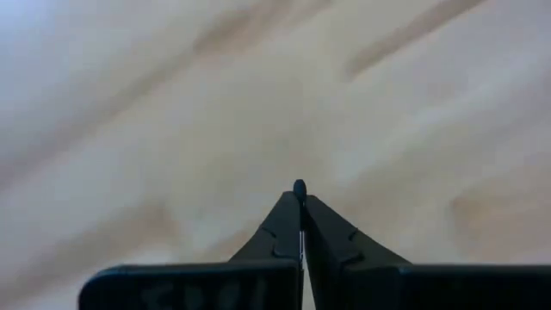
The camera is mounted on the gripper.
Question: Camera-to-spot at pixel (219, 17) range? Answer in a sentence.
Answer: I'd say 15.3 centimetres.

Question: how far away is the spot at pixel (219, 17) from the spot at pixel (312, 114)
Tell me briefly.
Answer: About 7.4 centimetres, straight-line.

Question: Camera distance of the spot at pixel (128, 216)? Tell me briefly.
Answer: Roughly 16.1 centimetres from the viewpoint.

